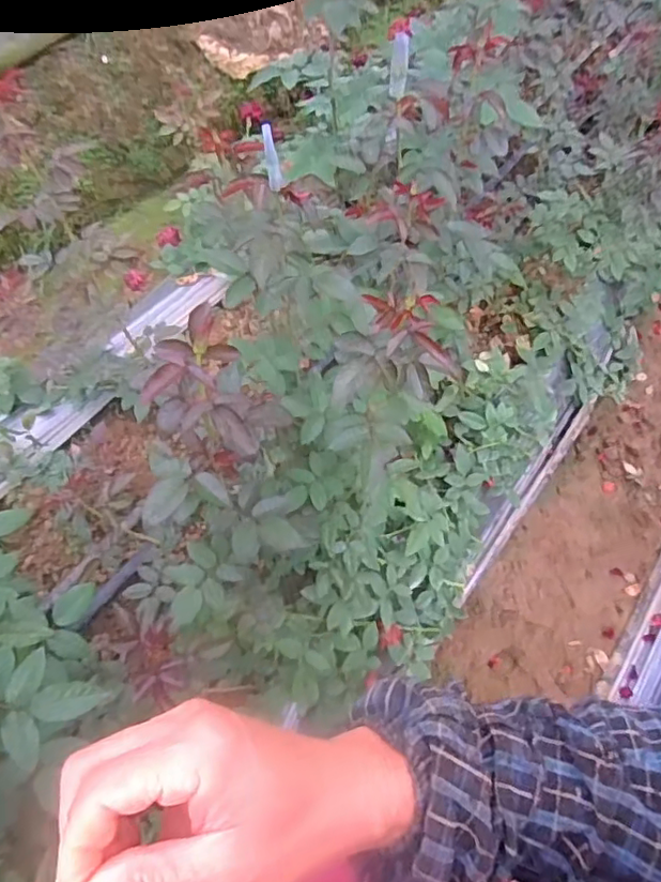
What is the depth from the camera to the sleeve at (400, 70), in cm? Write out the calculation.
Edge pixels: (401, 31), (396, 100)
Real size across the line of sight ≈ 7.1 cm
Size in the image = sqrt((401 - 396)^2 + (100 - 31)^2) = 69 px
Focal length ≈ 630 px
Depth = focal length * real size / size in the image = 630 * 7.1 / 69 = 64.8 cm
